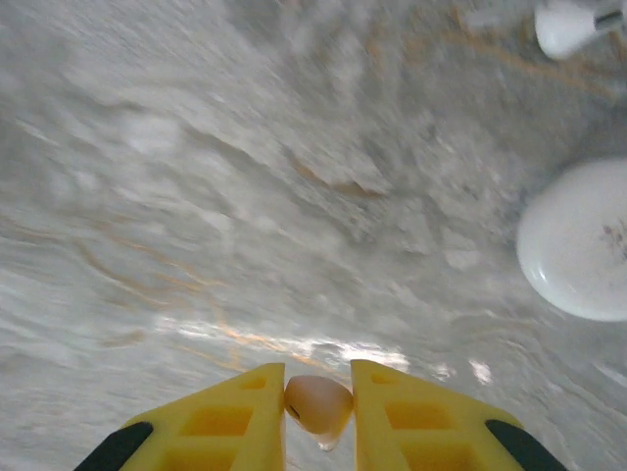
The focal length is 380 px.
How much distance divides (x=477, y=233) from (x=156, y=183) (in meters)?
0.125

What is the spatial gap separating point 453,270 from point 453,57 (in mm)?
73

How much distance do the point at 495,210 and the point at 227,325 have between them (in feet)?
0.372

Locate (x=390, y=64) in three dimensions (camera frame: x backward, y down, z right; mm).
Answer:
(-129, -58, 26)

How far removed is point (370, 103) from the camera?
0.436ft

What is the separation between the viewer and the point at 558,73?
120 mm

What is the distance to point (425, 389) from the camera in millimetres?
74

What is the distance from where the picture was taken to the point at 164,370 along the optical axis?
0.172 meters

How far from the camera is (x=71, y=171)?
0.161 meters

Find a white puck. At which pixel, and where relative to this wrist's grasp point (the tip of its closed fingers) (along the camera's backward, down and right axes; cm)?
(578, 240), offset (-1.7, -3.4, 7.6)

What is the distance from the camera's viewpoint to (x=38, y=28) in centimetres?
15.1

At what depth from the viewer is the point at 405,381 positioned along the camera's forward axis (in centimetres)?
7.8

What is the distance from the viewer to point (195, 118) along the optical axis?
146 mm

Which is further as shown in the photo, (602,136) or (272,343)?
(272,343)

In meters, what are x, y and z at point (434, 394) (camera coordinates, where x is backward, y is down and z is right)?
(-0.072, 0.030, 0.023)

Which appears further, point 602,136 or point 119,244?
point 119,244

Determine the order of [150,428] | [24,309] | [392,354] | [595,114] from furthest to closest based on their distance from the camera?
[24,309] > [392,354] > [595,114] > [150,428]

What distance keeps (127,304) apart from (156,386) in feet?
0.132
